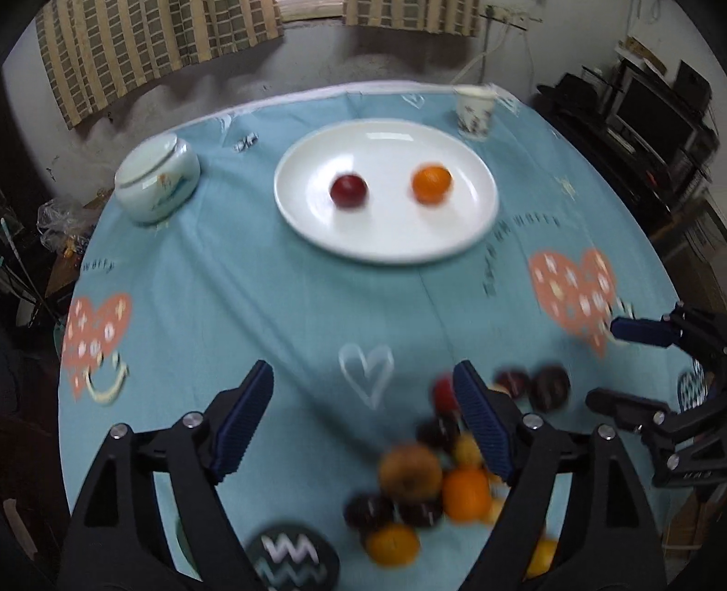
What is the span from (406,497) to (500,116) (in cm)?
60.2

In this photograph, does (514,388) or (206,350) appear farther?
(206,350)

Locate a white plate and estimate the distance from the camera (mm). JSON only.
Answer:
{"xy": [385, 240], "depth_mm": 278}

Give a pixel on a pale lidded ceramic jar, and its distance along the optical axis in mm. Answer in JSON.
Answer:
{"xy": [157, 178], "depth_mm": 257}

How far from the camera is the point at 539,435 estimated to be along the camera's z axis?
0.209 ft

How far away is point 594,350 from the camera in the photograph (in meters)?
0.22

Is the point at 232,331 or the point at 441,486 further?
the point at 232,331

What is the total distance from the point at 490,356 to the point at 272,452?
196mm

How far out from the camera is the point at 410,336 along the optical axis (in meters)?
0.23

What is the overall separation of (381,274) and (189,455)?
22.5 centimetres

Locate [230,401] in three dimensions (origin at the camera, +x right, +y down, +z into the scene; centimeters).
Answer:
(-4.5, 3.6, 8.4)

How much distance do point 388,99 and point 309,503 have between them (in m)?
0.59

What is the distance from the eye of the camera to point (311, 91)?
462 millimetres

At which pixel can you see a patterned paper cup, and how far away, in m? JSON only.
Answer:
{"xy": [475, 111], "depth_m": 0.338}

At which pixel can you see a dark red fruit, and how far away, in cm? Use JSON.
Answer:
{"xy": [348, 190], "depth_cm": 27.0}

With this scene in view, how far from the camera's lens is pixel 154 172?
25.4 cm

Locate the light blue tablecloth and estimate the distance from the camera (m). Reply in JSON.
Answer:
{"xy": [270, 295], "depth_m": 0.251}

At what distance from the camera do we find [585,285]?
0.841ft

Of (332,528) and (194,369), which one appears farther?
(194,369)

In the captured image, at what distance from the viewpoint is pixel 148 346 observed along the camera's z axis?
220mm

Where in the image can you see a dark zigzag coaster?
(293, 560)

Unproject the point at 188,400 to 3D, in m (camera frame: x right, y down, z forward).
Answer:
(-0.152, 0.092, 0.200)

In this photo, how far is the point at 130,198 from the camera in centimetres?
25.2
